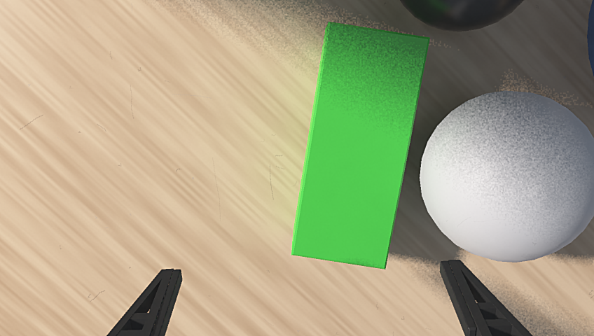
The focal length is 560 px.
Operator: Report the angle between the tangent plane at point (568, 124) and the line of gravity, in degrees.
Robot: 40
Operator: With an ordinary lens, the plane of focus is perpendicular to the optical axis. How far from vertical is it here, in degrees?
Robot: 80
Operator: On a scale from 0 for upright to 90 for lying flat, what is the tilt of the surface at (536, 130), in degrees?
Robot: 54
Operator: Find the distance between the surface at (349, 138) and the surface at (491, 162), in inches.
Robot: 2.1
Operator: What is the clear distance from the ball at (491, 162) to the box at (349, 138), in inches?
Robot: 0.3
